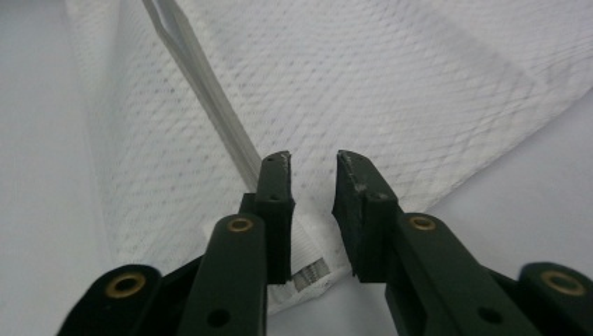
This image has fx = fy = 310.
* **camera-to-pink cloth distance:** No pink cloth in view
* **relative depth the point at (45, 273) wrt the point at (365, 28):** -32 millimeters
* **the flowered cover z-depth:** Flowered cover not found
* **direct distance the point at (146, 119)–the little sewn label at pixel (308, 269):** 126 millimeters
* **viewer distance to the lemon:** Lemon not visible
